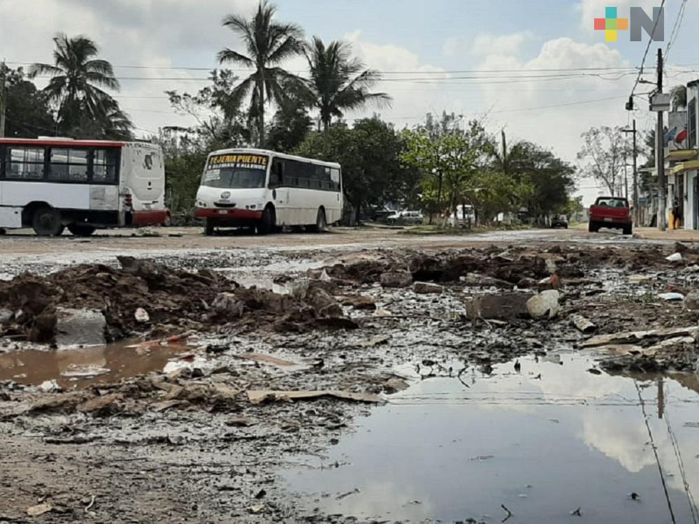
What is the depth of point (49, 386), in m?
5.633
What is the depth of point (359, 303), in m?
9.445
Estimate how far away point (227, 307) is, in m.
8.336
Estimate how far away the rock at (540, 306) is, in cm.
810.2
